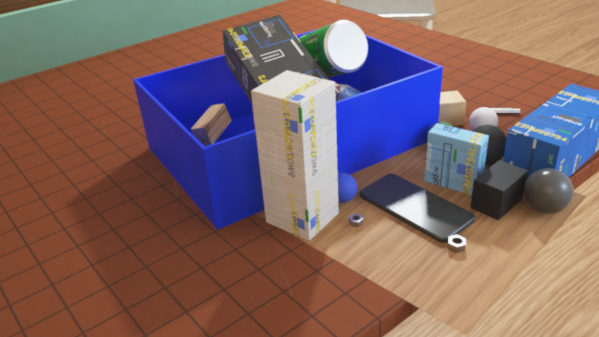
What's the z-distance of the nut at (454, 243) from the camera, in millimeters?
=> 651 millimeters.
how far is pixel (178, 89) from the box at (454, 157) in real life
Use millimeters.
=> Roughly 438 millimeters in a straight line.
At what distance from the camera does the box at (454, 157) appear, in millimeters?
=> Depth: 731 millimeters.
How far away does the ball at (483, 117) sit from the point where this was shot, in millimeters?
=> About 850 millimeters.
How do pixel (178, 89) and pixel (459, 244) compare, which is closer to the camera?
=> That's pixel (459, 244).
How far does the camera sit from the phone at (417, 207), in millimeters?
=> The camera is 716 millimeters from the phone at (417, 207).
